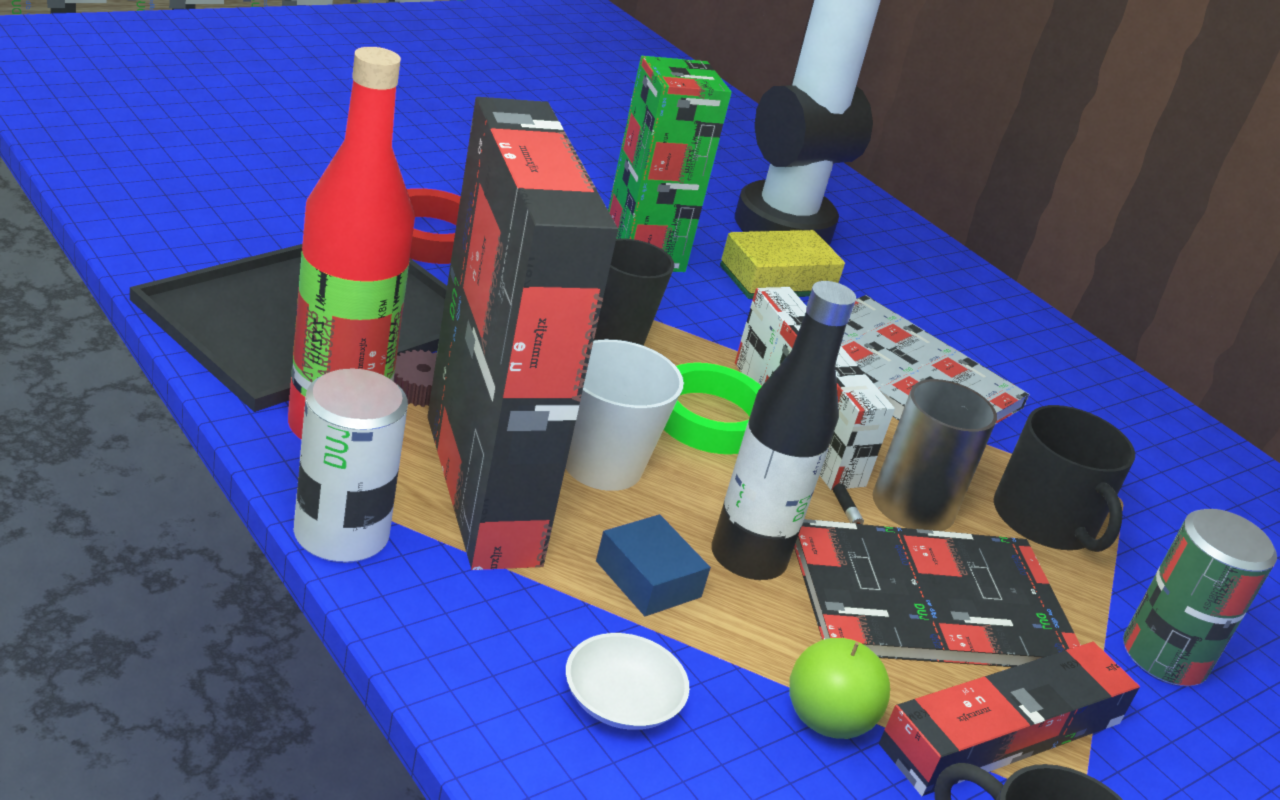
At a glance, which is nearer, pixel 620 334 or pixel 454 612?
pixel 454 612

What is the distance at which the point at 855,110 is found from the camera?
1.468m

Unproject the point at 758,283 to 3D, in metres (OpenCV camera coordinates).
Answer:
(0.116, -0.114, 1.405)

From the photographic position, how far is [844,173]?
172.0 cm

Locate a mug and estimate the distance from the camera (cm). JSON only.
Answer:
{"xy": [933, 454], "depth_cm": 111.3}

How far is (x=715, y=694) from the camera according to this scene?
3.133 ft

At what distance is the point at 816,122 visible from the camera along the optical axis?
1439 mm

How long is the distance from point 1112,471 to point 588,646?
1.509 feet

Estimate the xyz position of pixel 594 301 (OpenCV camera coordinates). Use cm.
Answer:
(-2.9, -6.2, 89.9)

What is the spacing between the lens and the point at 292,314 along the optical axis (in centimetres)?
122.0

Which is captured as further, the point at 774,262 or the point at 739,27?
the point at 739,27

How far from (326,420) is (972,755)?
0.465 meters

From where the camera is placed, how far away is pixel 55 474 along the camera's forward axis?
216.8 cm

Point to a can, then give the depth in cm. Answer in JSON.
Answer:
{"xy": [1199, 596], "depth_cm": 101.4}

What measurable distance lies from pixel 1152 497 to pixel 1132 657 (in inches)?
9.47

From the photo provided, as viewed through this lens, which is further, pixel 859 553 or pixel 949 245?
pixel 949 245

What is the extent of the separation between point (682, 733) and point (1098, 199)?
819 mm

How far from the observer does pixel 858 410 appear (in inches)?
44.51

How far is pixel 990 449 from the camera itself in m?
1.277
